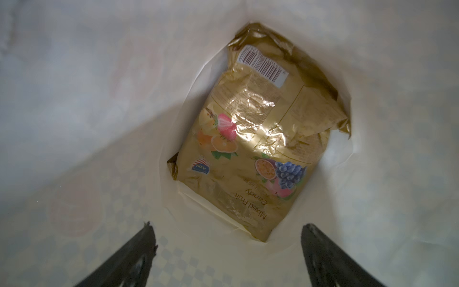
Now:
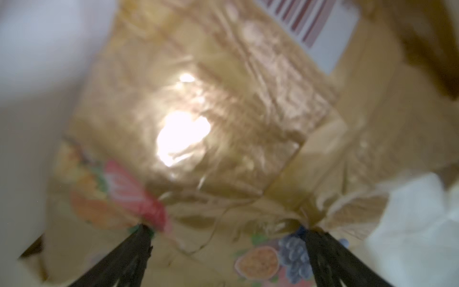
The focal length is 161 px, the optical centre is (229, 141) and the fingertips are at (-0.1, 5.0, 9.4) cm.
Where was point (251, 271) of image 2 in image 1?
[262, 171]
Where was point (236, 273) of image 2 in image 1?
[255, 170]
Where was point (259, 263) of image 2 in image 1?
[266, 170]
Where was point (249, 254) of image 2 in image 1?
[261, 161]
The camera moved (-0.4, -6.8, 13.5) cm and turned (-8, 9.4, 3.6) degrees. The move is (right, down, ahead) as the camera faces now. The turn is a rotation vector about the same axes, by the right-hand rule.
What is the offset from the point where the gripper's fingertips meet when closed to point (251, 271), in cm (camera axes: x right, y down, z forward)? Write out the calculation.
Match in image 1: (262, 171)
Lens distortion: small
Without the rotation = (262, 171) rotated by (8, -9.4, -3.6) degrees = (236, 147)
Parallax in y = 147 - 271 = -124 px
Pixels from centre = 147 - 141 = 6 px
Depth = (focal length * move down - pixels from centre * move ahead) / parallax = (161 * (-6.8) - 6 * 13.5) / (-124) = (-1094.8 - 81) / (-124) = -1175.8 / (-124) = 9.5 cm
Right of the camera: about 1.3 cm
Down from the camera: about 7.1 cm
From the fingertips = (right, down, depth) - fingertips = (1.3, 7.1, 9.5) - (-0.1, 5.0, 9.4) = (1.4, 2.1, 0.1) cm
Between the fingers? no
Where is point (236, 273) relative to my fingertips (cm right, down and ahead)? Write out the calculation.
Match in image 1: (255, 170)
Lens distortion: small
Without the rotation = (255, 170) rotated by (8, -9.4, -3.6) degrees = (229, 146)
Parallax in y = 146 - 273 = -127 px
Pixels from centre = 146 - 141 = 5 px
Depth = (focal length * move down - pixels from centre * move ahead) / parallax = (161 * (-6.8) - 5 * 13.5) / (-127) = (-1094.8 - 67.5) / (-127) = -1162.3 / (-127) = 9.2 cm
Right of the camera: about 0.4 cm
Down from the camera: about 7.1 cm
From the fingertips = (right, down, depth) - fingertips = (0.4, 7.1, 9.2) - (-0.1, 5.0, 9.4) = (0.5, 2.1, -0.2) cm
Between the fingers? maybe
